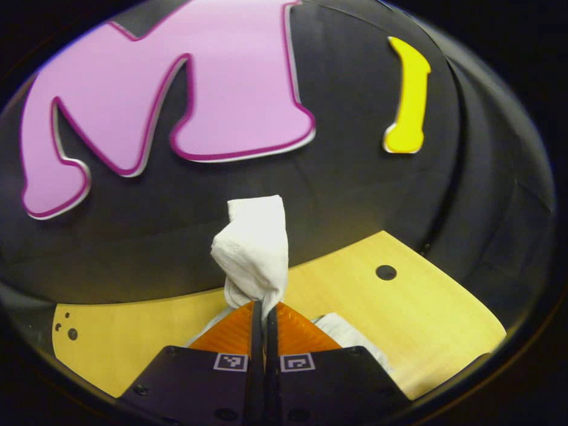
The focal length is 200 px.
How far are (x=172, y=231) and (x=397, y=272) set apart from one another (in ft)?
1.586

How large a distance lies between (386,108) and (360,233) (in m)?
0.335

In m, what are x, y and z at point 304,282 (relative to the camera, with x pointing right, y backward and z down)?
(0.047, -0.398, 0.172)

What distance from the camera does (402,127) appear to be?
0.267 meters

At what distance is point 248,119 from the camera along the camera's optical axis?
6.19 inches

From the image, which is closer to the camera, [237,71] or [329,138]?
[237,71]

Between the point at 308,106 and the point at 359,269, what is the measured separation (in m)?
0.403

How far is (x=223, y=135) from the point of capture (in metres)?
0.157

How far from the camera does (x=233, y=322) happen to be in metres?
0.099

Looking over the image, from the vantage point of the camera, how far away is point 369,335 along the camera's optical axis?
0.268 meters

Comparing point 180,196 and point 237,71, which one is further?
point 180,196

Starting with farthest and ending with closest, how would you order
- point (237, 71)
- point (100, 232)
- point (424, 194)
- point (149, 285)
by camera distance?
point (424, 194)
point (149, 285)
point (100, 232)
point (237, 71)

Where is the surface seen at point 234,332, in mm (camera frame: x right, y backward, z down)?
(-26, -86, 75)

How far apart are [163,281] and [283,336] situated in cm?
27.8

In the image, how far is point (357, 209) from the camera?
36.0 cm

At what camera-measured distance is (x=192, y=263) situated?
269 mm

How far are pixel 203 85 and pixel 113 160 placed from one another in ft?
0.365

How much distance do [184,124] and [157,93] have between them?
4.4 centimetres

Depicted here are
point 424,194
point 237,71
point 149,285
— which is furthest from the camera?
point 424,194

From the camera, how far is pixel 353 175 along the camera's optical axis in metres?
0.285

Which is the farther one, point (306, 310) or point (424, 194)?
point (424, 194)

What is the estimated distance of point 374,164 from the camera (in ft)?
0.958

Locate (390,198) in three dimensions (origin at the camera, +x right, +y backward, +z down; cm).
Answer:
(24.5, -39.5, -3.8)
